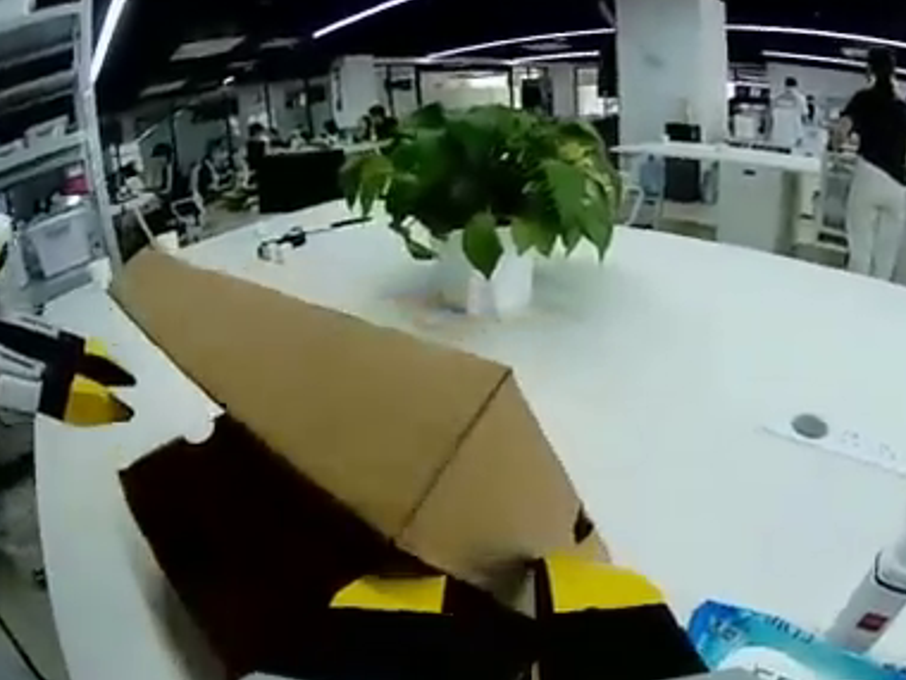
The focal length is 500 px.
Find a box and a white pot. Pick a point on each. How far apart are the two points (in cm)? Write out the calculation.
Box: pixel (442, 447), depth: about 8.7 cm
White pot: pixel (497, 297), depth: about 69.4 cm
Difference across the image: about 7.6 cm
Depth difference = 69.4 - 8.7 = 60.7 cm
Straight-line distance = sqrt(difference across the image^2 + depth difference^2) = sqrt(7.6^2 + 60.7^2) = 61.2 cm
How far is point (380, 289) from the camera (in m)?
0.824
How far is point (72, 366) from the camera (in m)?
0.252
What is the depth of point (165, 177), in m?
4.843
